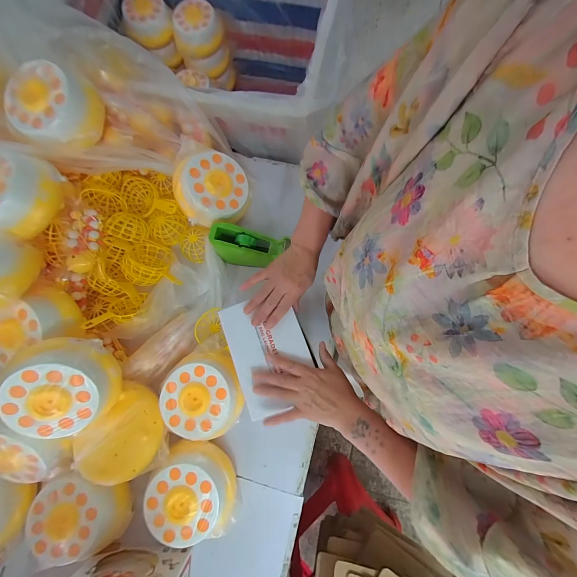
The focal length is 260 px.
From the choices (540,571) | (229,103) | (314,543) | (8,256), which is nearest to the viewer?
(540,571)

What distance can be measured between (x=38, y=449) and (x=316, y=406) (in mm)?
528

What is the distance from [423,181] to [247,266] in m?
0.533

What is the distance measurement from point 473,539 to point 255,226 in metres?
0.690

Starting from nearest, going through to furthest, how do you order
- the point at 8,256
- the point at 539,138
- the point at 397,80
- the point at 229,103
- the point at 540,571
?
the point at 539,138 → the point at 540,571 → the point at 397,80 → the point at 8,256 → the point at 229,103

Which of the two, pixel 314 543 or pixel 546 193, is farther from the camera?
pixel 314 543

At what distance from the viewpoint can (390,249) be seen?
23.6cm

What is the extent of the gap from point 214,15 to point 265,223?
0.908 meters

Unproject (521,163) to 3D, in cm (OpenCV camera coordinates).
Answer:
(13.6, -7.3, 15.4)

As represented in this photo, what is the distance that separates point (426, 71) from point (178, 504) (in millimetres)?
725

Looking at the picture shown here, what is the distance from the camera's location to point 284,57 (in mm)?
1184

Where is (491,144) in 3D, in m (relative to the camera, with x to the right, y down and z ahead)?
(0.130, -0.093, 0.169)

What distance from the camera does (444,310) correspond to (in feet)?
0.710

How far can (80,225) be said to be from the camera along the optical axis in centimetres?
58.0

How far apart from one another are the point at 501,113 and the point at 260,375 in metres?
0.418

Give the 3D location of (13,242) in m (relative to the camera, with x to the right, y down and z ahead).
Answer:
(-0.513, -0.085, 0.492)

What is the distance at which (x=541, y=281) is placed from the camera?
154 millimetres

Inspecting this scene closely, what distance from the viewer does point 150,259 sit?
0.679 metres

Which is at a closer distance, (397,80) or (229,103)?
(397,80)

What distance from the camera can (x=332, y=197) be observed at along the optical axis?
423mm

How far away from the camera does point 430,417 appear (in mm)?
228

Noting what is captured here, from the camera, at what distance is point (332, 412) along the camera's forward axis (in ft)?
1.294

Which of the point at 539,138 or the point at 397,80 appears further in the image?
the point at 397,80
